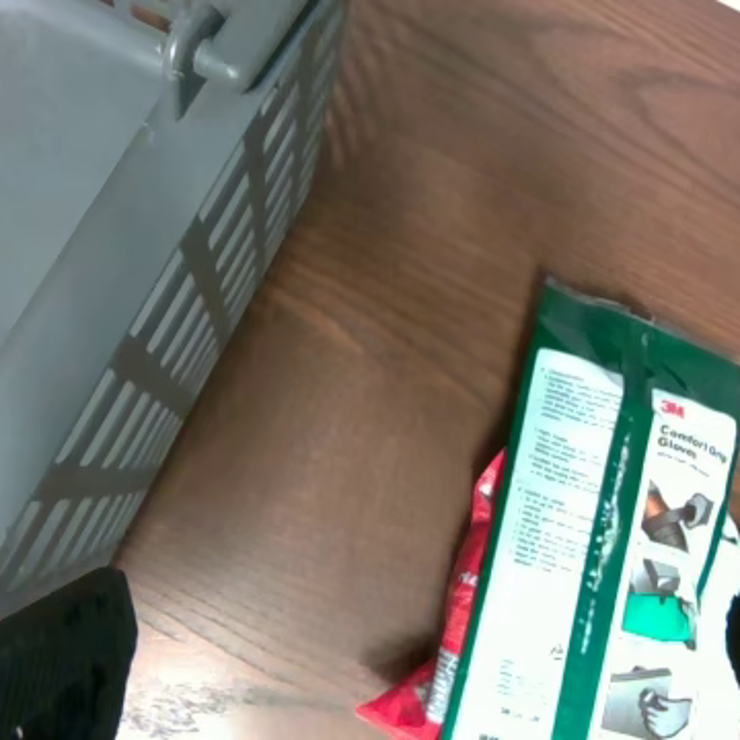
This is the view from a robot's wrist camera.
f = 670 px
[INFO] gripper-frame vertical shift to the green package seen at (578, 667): down by 20.5 cm
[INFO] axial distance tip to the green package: 16.2 cm
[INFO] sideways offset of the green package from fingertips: right by 7.6 cm
